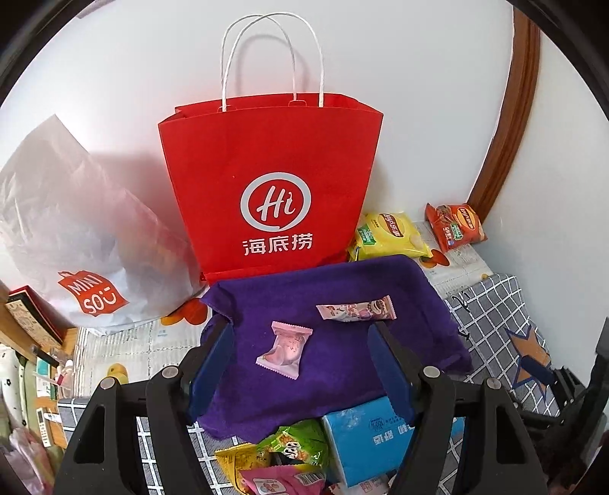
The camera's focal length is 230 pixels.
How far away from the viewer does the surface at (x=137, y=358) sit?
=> That's 10.6in.
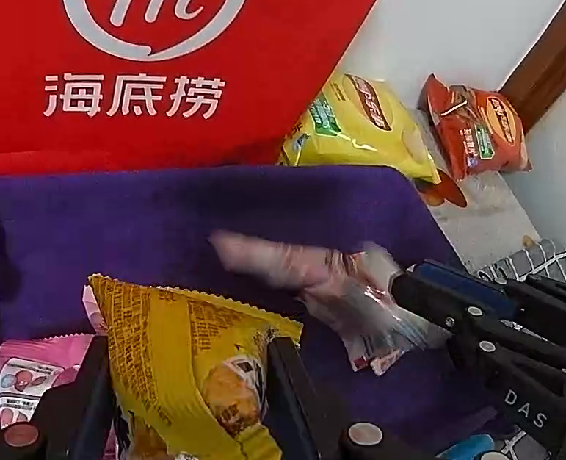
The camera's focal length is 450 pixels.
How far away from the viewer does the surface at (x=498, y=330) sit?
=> That's 6.9in.
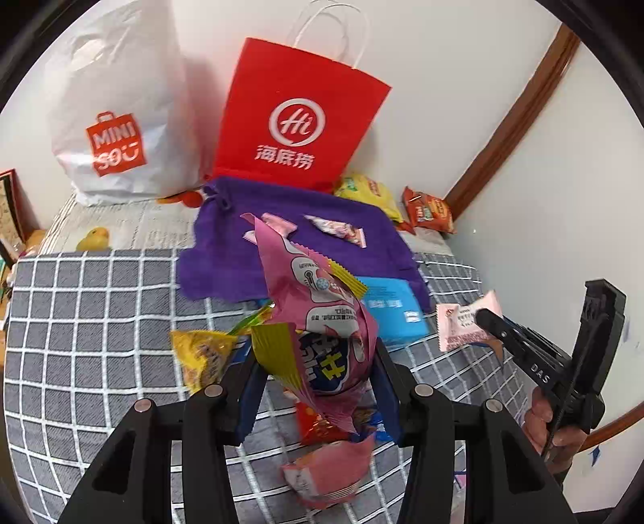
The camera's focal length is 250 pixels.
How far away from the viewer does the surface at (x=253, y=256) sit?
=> That's 12.7in.
